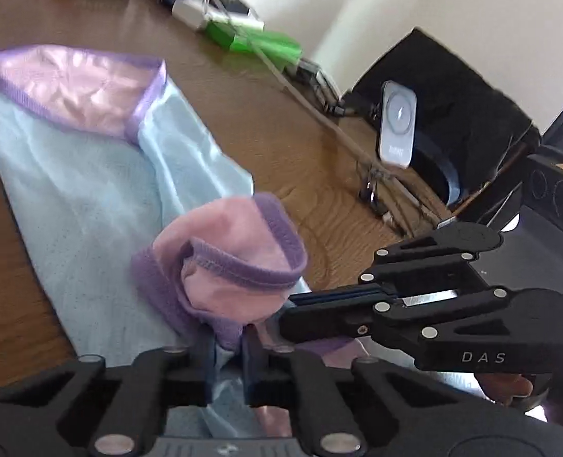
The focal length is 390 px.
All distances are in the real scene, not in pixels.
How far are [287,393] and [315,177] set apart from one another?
276 millimetres

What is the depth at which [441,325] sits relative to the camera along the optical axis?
0.17 metres

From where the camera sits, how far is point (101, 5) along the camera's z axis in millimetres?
407

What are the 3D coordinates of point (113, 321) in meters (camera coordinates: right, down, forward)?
(-0.073, 0.042, 0.156)

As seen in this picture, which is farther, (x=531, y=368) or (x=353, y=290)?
(x=353, y=290)

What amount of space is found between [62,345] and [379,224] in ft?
0.96

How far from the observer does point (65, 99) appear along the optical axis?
0.779 ft

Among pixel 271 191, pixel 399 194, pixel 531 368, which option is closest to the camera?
pixel 531 368

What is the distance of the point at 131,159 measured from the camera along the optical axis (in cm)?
22.9

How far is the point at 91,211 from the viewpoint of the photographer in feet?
0.61

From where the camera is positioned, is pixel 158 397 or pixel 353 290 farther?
pixel 353 290

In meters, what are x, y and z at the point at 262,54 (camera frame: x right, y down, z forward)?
(-0.021, -0.244, 0.503)

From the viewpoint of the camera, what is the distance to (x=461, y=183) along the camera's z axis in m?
0.78

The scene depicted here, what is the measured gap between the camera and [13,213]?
163 mm

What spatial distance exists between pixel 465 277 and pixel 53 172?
9.66 inches

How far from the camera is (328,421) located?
6.5cm

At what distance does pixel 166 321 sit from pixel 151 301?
0.01 meters

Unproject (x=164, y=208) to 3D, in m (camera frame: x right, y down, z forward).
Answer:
(-0.066, -0.011, 0.211)

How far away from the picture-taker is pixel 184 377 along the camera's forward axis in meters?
0.09

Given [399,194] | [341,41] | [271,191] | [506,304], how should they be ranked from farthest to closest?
1. [341,41]
2. [399,194]
3. [271,191]
4. [506,304]

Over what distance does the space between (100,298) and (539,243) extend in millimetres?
254

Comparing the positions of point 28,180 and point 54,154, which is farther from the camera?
point 54,154

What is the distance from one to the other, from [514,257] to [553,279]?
0.102 feet
